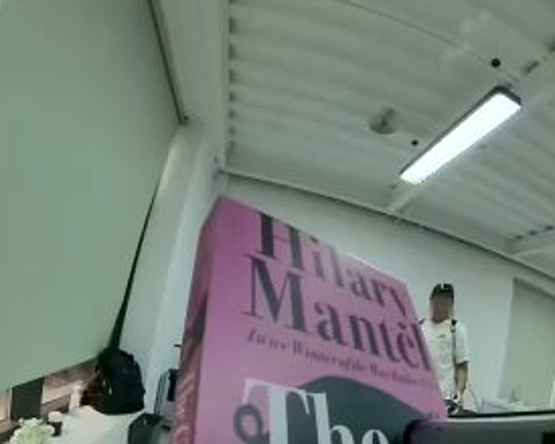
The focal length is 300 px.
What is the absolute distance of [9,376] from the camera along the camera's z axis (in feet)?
2.388

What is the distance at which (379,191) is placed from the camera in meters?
3.544

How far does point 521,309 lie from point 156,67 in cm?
484.9

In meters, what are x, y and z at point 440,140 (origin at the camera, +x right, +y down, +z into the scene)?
(1.071, -0.582, 2.005)

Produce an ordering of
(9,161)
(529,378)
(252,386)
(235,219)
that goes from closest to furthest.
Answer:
1. (252,386)
2. (235,219)
3. (9,161)
4. (529,378)

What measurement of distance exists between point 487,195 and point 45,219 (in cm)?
365.1

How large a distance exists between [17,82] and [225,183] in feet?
8.973

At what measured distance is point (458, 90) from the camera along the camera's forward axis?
2.012 m

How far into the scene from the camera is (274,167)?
344.6 centimetres

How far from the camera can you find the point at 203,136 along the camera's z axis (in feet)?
8.122

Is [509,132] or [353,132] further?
[353,132]

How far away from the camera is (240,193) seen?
346.0cm

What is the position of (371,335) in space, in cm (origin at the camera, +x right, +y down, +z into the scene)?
(4.4, 5.0, 13.0)

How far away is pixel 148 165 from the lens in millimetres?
1982

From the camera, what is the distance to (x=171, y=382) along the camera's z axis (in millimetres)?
2224

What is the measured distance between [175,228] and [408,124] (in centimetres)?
198.6

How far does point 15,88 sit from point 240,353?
3.478 ft

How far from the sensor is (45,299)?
992 mm

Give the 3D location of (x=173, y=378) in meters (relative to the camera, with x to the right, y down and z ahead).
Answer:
(-0.897, 1.291, 2.251)

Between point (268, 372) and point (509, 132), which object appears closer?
point (268, 372)

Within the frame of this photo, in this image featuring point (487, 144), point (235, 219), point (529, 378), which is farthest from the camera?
point (529, 378)

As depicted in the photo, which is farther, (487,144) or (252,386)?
(487,144)

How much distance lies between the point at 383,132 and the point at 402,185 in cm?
126.5
